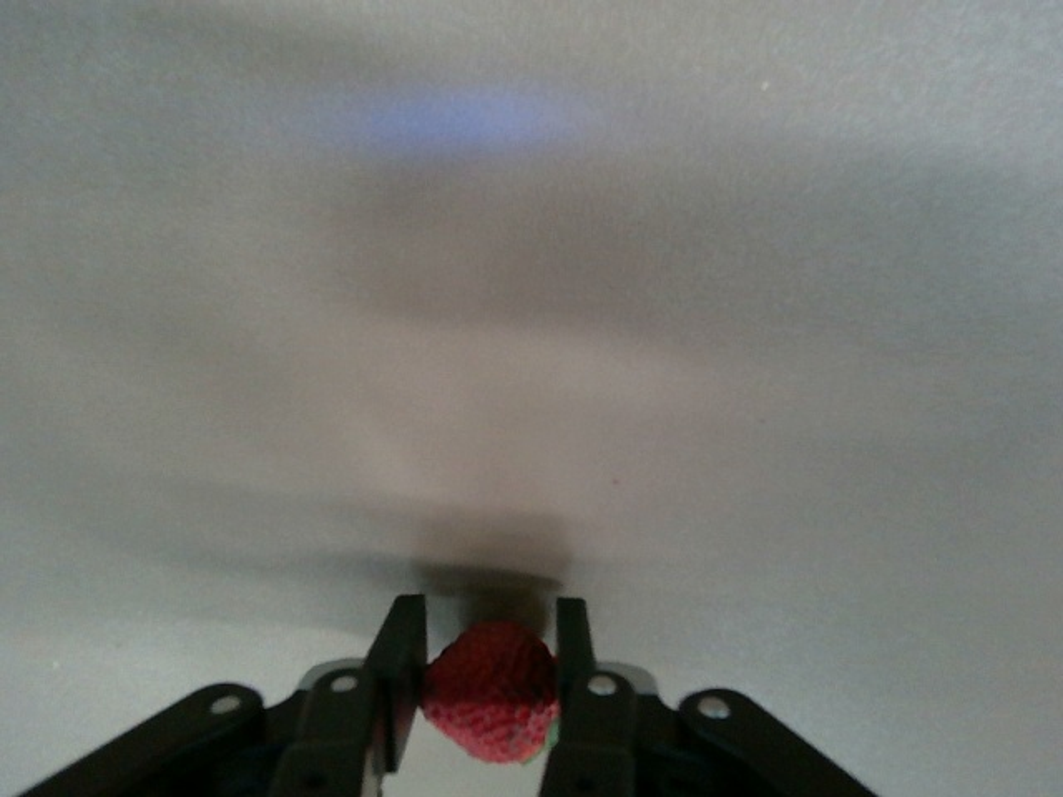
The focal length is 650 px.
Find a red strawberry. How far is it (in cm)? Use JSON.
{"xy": [489, 696], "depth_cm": 14.0}
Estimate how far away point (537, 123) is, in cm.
11.2
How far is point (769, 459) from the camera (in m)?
0.144
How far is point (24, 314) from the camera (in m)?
0.127
